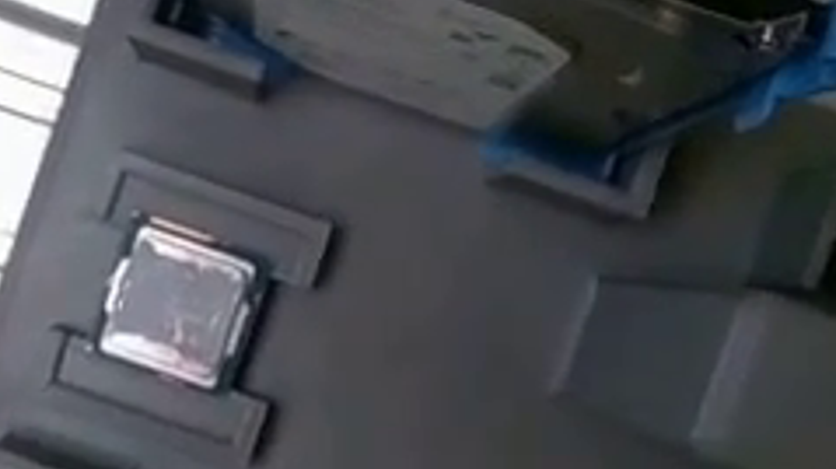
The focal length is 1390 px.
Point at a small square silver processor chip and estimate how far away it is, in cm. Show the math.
Pixel: (180, 295)
Edge pixels: (110, 280), (245, 329)
Apparent span = √((245 − 110)² + (329 − 280)²) = 144 px
True span ≈ 3.5 cm
Depth = focal length × true span ÷ apparent span = 1390 × 3.5 ÷ 144 = 33.8 cm
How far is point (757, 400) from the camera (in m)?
0.22
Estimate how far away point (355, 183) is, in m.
0.35
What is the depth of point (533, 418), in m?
0.35
